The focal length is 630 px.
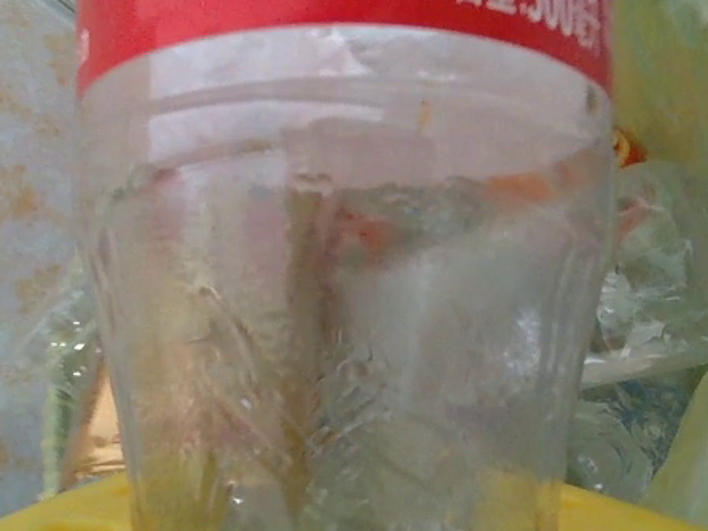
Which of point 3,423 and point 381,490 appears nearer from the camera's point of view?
point 381,490

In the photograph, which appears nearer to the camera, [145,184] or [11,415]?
[145,184]

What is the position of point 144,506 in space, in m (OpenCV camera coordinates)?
(-0.021, 0.024, 0.062)

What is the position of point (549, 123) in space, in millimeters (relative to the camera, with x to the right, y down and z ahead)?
(21, -15, 66)

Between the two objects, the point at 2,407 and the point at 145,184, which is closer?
the point at 145,184

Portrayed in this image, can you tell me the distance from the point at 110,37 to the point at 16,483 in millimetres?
594

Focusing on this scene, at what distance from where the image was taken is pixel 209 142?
60 mm

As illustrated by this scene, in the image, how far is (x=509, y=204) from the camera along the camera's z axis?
6.3cm

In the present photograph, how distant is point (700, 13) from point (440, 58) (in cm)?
11.7

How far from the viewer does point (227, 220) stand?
0.194ft

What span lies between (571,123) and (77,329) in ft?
0.77

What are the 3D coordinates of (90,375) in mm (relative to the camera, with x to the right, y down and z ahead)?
(-103, 43, 243)

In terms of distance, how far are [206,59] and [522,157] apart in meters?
0.03

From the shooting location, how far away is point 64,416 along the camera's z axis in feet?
0.78

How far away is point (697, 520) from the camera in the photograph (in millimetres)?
101

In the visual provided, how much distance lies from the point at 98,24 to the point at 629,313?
145 millimetres

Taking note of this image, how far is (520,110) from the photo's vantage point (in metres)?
0.06

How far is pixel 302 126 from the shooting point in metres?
0.06

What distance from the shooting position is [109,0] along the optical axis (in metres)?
0.07

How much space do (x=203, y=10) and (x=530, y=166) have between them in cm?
3.6

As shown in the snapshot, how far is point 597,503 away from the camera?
0.08m
